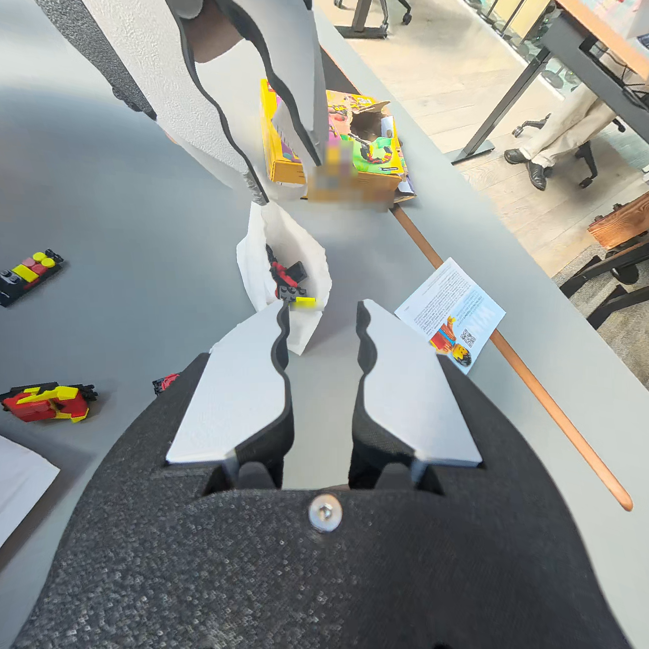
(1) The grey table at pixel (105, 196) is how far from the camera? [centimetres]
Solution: about 26.9 centimetres
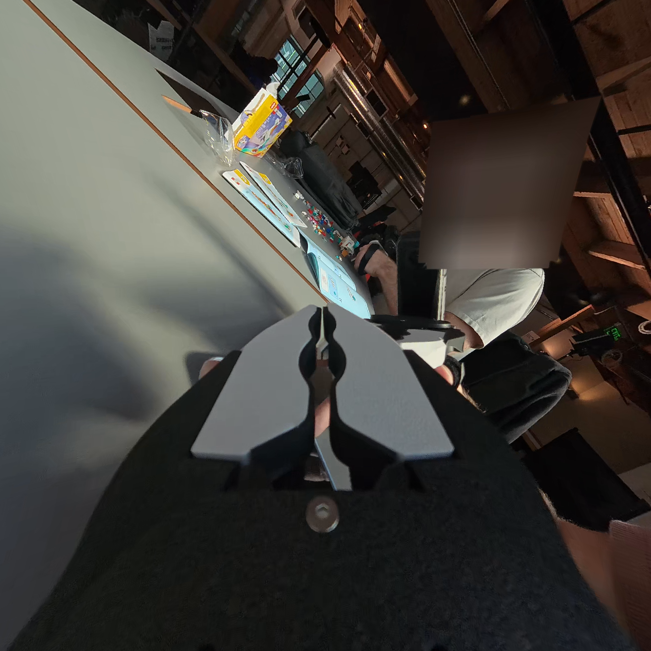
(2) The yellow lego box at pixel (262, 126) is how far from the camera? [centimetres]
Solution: about 66.8 centimetres
